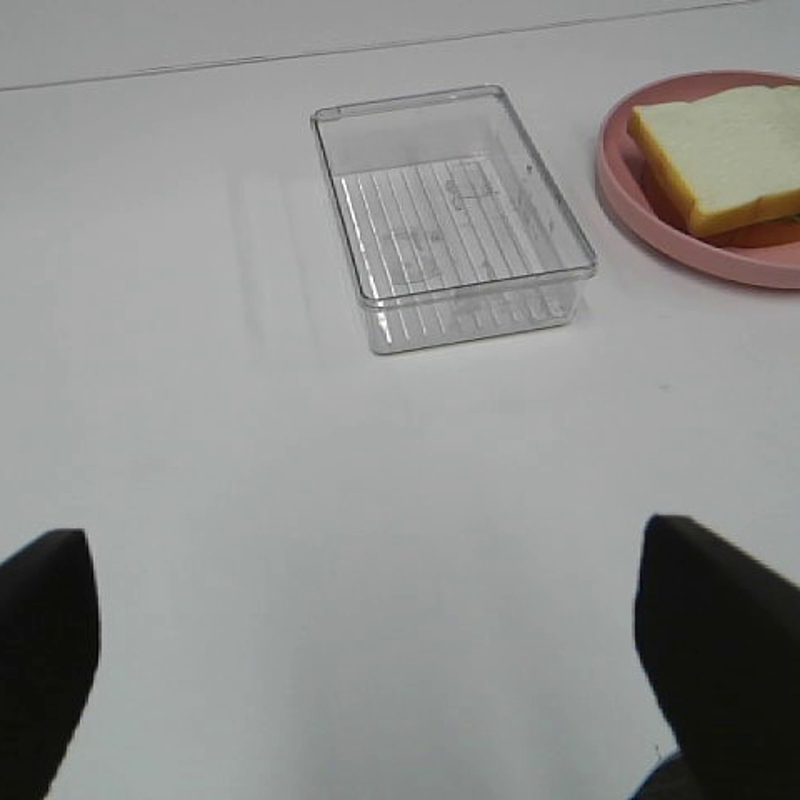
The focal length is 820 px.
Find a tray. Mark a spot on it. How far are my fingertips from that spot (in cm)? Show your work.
Where the fingertips would meet: at (361, 579), depth ≈ 12.1 cm
Tray: at (450, 217), depth ≈ 55.4 cm
Forward = object depth - fingertip depth = 55.4 - 12.1 = 43.3 cm
Right of the fingertips ≈ 6.0 cm
Down from the fingertips ≈ -13.0 cm
Total distance = √(forward² + right² + down²) = √(43.3² + 6.0² + (-13.0)²) = 45.6 cm
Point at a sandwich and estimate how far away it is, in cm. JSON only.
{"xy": [757, 160], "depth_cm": 50.4}
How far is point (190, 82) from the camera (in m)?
0.669
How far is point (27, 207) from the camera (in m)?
0.568
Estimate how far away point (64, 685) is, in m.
0.108
